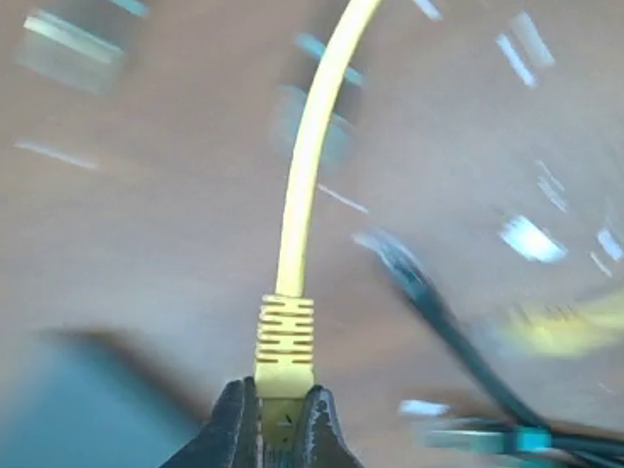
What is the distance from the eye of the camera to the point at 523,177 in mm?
282

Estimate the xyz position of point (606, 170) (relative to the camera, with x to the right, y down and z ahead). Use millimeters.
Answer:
(124, -26, 278)

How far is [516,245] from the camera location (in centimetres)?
27.9

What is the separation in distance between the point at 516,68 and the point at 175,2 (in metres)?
0.153

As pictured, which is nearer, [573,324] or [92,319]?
[573,324]

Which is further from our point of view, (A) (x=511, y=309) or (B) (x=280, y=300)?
(A) (x=511, y=309)

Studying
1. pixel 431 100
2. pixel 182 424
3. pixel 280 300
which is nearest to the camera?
pixel 280 300

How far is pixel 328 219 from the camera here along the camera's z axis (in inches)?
11.37

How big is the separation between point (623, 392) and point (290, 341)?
0.191 m

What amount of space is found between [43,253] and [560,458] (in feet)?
0.800

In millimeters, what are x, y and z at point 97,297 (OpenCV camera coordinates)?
(-97, 29, 297)

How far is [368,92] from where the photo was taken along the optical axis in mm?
292

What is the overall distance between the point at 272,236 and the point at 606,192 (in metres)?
0.143

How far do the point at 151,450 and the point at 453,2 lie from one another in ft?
0.747

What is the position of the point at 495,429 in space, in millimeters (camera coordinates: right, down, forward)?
(78, 83, 272)

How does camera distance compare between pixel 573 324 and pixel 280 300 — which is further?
pixel 573 324

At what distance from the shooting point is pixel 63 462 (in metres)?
0.267

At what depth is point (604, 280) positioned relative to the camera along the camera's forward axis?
27.4cm

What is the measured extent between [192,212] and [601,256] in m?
0.176

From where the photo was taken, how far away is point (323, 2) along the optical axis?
29.8cm

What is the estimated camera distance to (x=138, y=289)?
295 mm

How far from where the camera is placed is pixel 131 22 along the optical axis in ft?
1.005

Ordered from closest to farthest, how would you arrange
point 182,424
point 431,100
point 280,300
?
point 280,300 < point 182,424 < point 431,100
